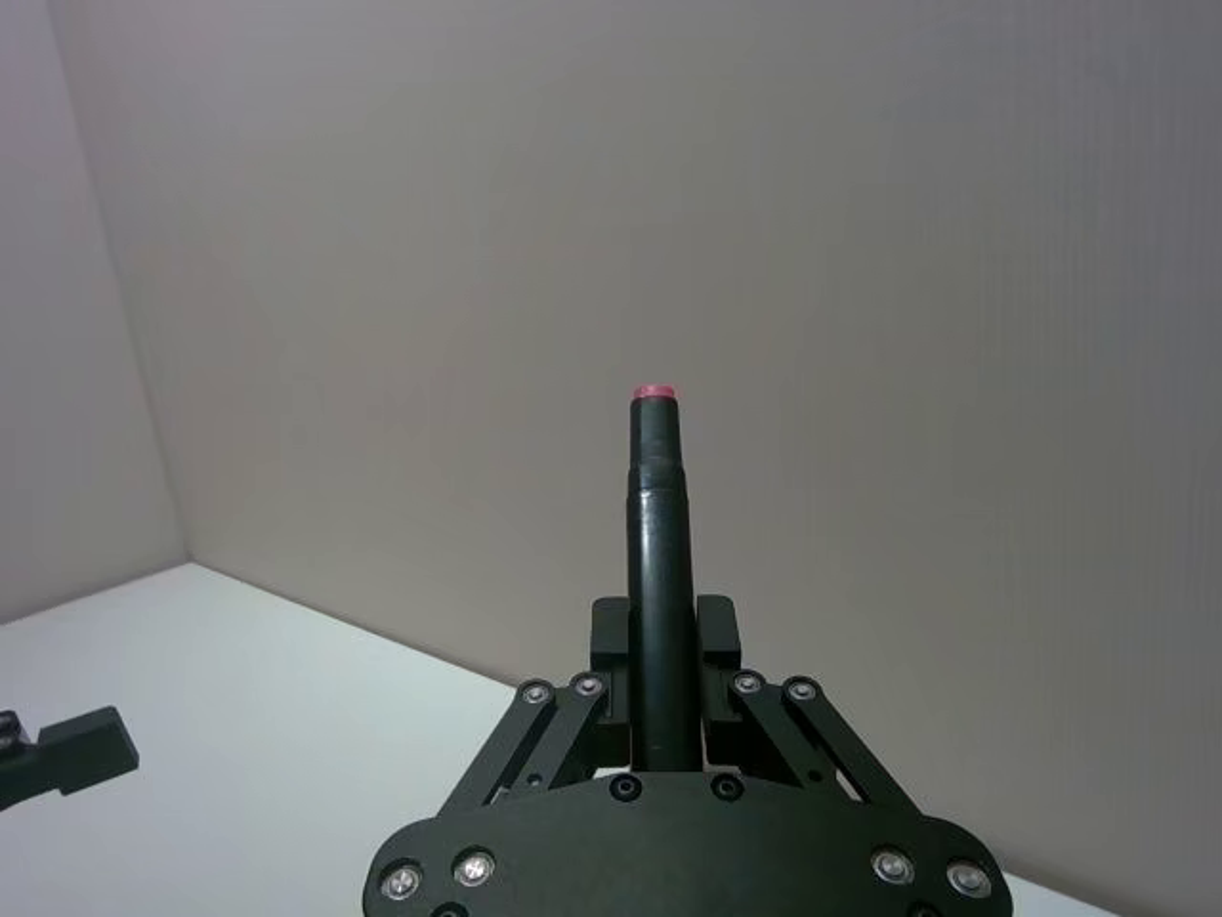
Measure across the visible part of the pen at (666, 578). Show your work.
Physical size ≈ 1.4 cm
Endpoints: (629, 579), (692, 578)
Apparent size = √((692 - 629)² + (579 - 578)²) = 63 px
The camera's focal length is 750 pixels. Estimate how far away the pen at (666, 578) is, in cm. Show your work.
Distance from the camera = focal length · physical size / apparent size = 750 · 1.4 / 63 = 16.7 cm
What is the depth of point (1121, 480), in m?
0.23
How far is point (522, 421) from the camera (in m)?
0.41
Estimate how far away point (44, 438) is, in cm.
70.9
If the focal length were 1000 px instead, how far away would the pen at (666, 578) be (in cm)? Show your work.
Distance from the camera = focal length · physical size / apparent size = 1000 · 1.4 / 63 = 22.2 cm
